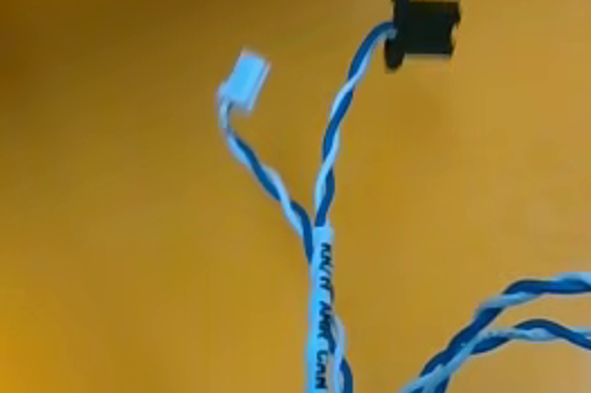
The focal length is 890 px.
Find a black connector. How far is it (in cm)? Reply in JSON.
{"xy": [416, 25], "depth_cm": 15.8}
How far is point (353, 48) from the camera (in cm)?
16.0
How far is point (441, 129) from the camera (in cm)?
16.3
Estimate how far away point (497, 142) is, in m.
0.163
